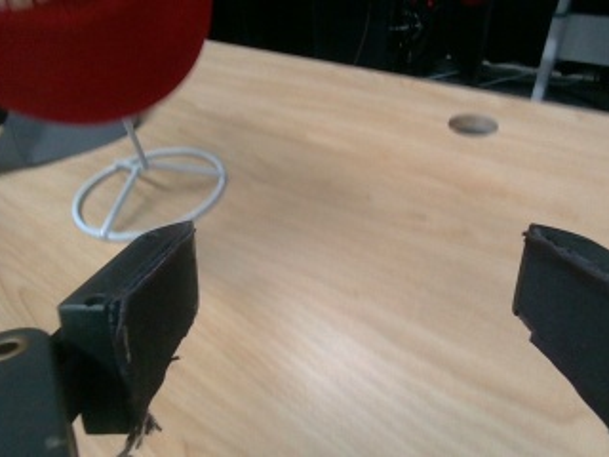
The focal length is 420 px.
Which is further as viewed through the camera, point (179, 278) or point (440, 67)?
point (440, 67)

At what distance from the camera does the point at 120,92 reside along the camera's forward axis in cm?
26.2

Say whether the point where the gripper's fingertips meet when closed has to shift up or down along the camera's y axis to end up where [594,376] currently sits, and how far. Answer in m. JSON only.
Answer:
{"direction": "down", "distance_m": 0.020}

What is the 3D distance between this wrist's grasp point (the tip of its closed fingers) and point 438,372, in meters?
0.145

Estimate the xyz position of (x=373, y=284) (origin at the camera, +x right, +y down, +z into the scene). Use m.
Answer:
(0.046, 0.037, 0.274)

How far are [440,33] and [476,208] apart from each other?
1.907 m

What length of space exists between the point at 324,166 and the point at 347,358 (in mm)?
204

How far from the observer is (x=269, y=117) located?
18.97 inches

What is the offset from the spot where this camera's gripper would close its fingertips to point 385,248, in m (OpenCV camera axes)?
(0.047, 0.008, 0.187)

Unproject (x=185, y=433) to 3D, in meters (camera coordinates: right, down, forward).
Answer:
(-0.061, 0.104, 0.212)

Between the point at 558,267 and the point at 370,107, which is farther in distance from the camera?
the point at 370,107

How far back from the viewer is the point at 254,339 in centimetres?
25.1

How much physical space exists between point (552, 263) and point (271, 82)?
0.533 metres

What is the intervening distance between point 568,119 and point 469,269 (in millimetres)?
257

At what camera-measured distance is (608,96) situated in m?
1.684

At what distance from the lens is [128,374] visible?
67 millimetres

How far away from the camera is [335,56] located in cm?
172.7

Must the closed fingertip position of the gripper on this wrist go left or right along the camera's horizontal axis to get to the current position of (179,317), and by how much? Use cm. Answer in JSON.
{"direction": "left", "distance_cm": 3.8}

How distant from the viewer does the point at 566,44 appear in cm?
143.2

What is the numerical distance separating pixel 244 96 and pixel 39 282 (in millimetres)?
334

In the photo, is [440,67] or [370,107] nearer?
[370,107]

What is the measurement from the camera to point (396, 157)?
0.390 m

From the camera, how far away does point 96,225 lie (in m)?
0.353

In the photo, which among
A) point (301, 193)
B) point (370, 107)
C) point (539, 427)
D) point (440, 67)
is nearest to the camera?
point (539, 427)

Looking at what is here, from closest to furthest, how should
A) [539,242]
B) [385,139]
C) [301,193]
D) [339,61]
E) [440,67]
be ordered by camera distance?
[539,242] < [301,193] < [385,139] < [339,61] < [440,67]

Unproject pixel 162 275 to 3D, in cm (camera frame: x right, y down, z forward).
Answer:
(-2.7, 0.9, 7.8)

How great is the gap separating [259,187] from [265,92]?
218 millimetres
